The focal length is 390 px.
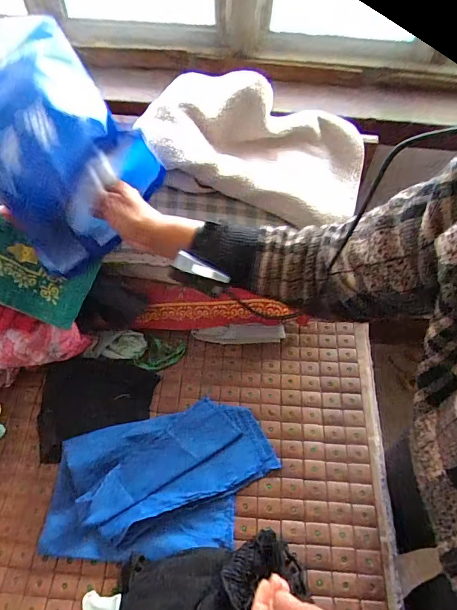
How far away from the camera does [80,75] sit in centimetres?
52.7

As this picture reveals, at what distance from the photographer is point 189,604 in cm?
51.7

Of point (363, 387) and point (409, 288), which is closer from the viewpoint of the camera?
point (409, 288)

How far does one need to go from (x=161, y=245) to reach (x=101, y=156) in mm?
124

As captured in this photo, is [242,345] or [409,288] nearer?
[409,288]

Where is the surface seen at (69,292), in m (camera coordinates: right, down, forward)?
(-0.278, -0.021, 0.686)

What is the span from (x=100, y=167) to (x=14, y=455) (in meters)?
0.534

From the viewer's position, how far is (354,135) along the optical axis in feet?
2.577

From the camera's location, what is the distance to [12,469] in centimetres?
67.9

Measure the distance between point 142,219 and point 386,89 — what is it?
0.652 m

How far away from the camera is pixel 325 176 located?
0.764 meters

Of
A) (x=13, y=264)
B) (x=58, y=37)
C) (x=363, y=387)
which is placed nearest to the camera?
(x=58, y=37)

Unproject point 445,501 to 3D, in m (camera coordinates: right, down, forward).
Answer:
(0.180, 0.163, 0.326)

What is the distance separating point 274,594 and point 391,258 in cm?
39.5

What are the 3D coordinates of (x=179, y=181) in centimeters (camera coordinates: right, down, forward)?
(-8.6, -21.7, 68.7)

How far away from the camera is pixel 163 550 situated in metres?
0.589

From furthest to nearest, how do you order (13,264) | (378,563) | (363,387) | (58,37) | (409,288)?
(363,387)
(13,264)
(378,563)
(58,37)
(409,288)

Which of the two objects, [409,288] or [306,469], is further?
[306,469]

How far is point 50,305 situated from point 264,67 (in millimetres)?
630

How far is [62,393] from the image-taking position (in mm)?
732

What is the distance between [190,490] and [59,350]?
34.1cm

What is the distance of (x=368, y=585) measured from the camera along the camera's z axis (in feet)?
1.894

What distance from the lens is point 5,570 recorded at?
59.8 centimetres
